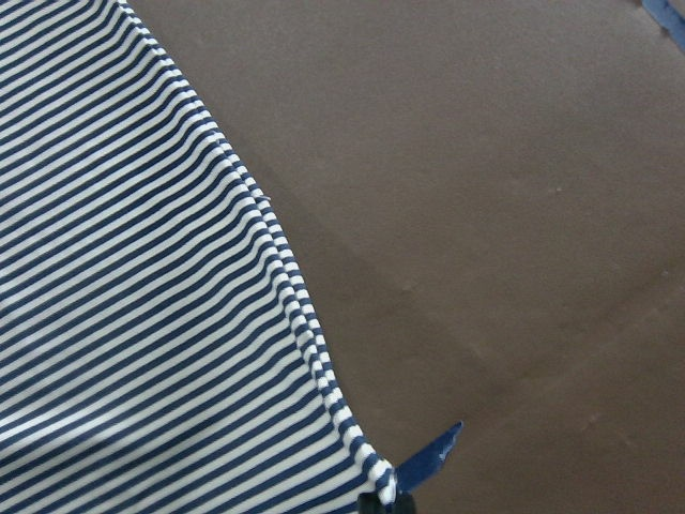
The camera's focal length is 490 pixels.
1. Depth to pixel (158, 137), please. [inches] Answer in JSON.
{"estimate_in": 8.5}
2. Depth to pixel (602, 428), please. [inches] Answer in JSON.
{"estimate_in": 7.5}
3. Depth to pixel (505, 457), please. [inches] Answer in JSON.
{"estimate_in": 7.5}
